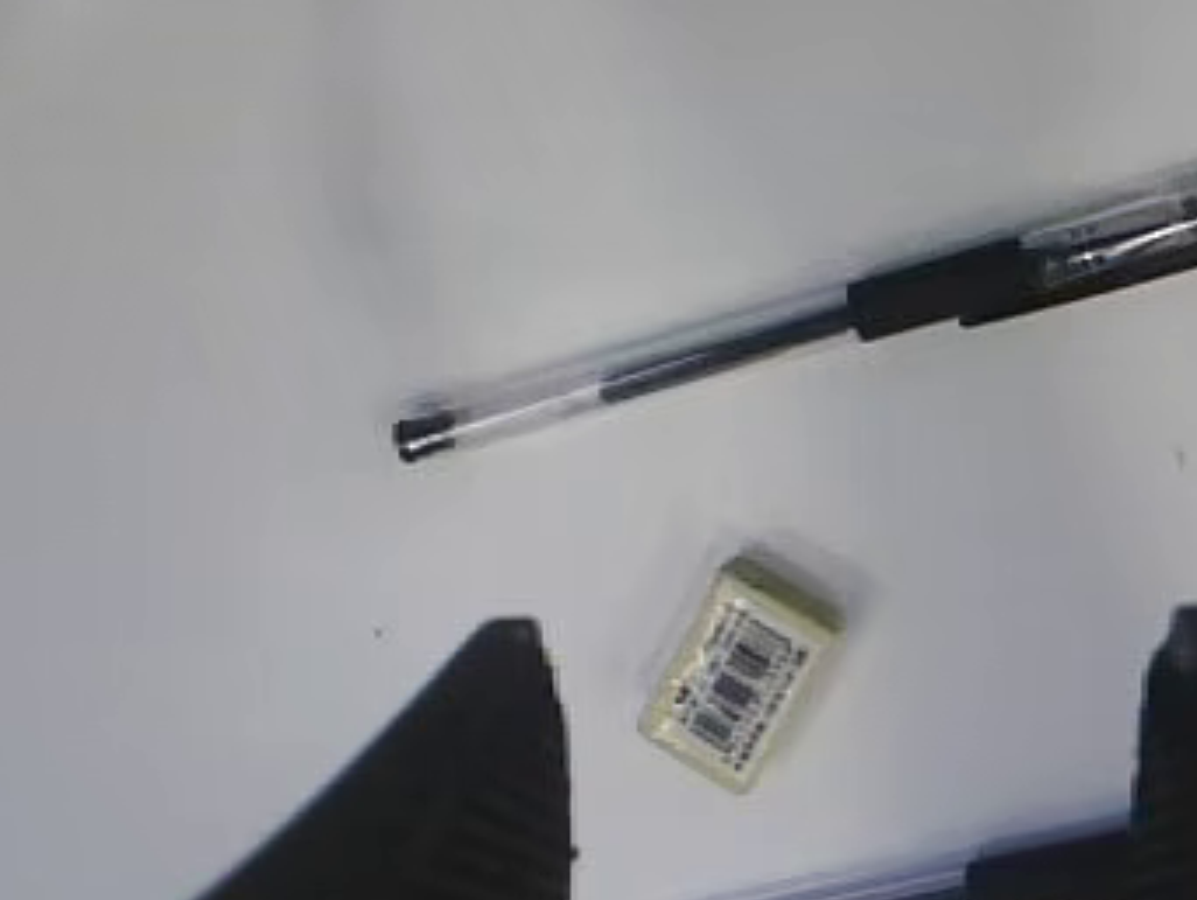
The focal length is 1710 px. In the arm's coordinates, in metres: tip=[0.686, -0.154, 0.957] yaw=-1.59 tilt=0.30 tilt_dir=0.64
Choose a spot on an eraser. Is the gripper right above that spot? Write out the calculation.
Eraser: at (747, 667)
Going straight down, the gripper lands at: (1005, 275)
Gap right in the picture ≈ -0.041 m
Gap up in the picture ≈ -0.065 m
Picture right, in the arm's axes = (cos(yaw), sin(yaw)) = (cos(-1.59), sin(-1.59)) = (-0.019, -1.000)
Picture up, in the arm's axes = (-sin(yaw), cos(yaw)) = (1.000, -0.019)
Move = gap right * picture right + gap up * picture up = -0.041 * (-0.019, -1.000) + (-0.065) * (1.000, -0.019) = (-0.064, 0.042) m
New position = tip + move = (0.686, -0.154) + (-0.064, 0.042) = (0.622, -0.112) m
Distance to move = sqrt((-0.064)^2 + 0.042^2) = 0.077 m
Lined up (within 0.02 m)? 0.077 >= 0.02, so no
